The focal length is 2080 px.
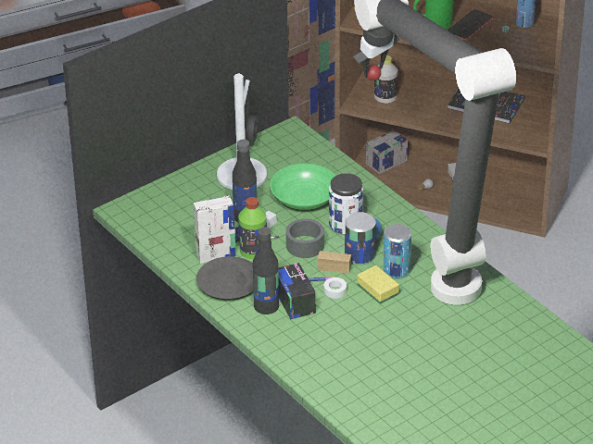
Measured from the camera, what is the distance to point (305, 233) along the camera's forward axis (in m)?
5.14

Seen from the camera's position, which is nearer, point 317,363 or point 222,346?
point 317,363

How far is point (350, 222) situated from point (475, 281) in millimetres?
333

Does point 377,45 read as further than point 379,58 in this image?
No

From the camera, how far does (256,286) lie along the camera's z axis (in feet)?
16.00

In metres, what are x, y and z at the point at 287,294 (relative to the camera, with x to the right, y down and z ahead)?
(-0.021, 0.170, 4.873)

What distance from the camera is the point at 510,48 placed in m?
5.98

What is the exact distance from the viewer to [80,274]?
616.8 centimetres

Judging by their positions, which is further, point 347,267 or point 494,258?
point 494,258

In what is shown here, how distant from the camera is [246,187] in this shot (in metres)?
5.11

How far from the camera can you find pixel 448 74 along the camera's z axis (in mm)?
6368

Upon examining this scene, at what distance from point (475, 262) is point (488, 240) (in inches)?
54.71

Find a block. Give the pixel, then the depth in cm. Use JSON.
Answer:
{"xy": [334, 262], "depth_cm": 501.6}

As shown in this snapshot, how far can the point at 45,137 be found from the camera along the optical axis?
21.959 feet

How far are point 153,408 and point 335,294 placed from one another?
0.97 metres

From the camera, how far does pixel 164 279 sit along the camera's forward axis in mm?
5054

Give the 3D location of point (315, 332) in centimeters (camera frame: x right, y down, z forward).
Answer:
(4.4, 25.9, 486.8)

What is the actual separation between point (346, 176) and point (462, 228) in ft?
1.39
